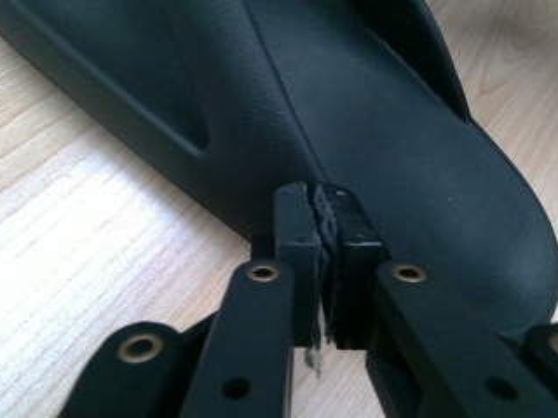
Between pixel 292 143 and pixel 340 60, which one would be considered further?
pixel 340 60

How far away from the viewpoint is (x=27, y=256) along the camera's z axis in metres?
0.116

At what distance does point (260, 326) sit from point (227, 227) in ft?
0.265

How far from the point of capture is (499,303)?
0.438 ft

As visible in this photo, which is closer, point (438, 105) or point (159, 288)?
point (159, 288)

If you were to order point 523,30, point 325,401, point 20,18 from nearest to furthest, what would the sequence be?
point 20,18
point 325,401
point 523,30

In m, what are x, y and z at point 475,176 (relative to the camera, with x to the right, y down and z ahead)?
(0.083, -0.014, 0.161)

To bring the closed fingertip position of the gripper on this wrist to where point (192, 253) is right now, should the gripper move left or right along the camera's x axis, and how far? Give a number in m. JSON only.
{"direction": "left", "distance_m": 0.038}

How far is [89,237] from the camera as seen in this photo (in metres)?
0.123

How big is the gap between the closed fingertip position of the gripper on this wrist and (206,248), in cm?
4.1

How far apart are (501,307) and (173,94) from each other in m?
0.129

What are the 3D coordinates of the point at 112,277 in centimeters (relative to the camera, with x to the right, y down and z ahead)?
(-5.4, 2.2, 12.1)

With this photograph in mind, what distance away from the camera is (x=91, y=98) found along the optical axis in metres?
0.109

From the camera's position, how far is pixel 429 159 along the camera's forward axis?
0.152 m

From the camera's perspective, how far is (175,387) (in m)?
0.056

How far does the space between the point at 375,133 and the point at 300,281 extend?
0.280 feet

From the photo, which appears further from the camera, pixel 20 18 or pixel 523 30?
pixel 523 30

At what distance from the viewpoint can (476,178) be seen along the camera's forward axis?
16.1 centimetres

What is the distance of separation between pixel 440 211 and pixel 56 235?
13.3 centimetres

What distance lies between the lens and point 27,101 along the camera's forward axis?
0.130 metres

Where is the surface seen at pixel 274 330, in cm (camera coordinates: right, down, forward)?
(-0.1, 1.8, 5.7)

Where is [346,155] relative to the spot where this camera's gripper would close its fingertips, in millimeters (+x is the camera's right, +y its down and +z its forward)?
(15, -20, 19)

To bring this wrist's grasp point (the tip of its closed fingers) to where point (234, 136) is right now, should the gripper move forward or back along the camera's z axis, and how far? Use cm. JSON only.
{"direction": "back", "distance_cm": 1.8}

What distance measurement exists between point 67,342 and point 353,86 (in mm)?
131

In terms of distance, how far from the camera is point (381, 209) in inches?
5.10

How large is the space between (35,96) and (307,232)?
11.6cm

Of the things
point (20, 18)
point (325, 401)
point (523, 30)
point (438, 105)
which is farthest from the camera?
point (523, 30)
